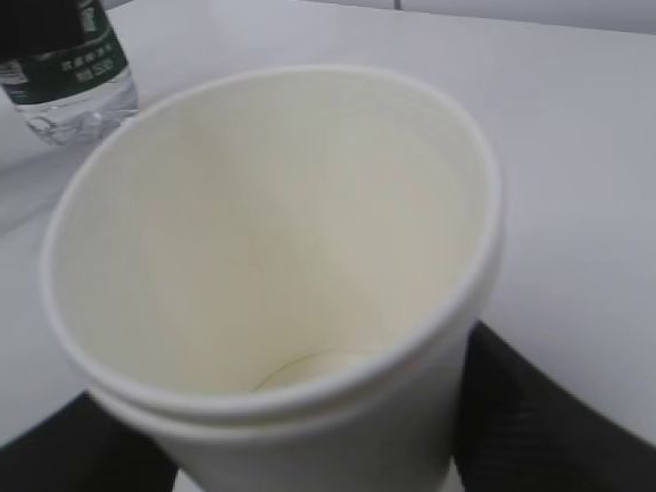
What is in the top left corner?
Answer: It is part of a clear bottle with a dark green label.
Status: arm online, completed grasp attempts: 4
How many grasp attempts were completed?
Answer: The status reports 4 completed grasp attempts.
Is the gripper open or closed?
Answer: The gripper looks open, with its dark fingers spread on either side of the cup.
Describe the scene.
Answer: A pale, empty cup fills much of the view, with dark gripper fingers on either side near the bottom. Behind it is a plain, light grey surface. Part of a clear bottle with a dark label shows at the upper left.
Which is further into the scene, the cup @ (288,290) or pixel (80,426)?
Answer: cup @ (288,290)
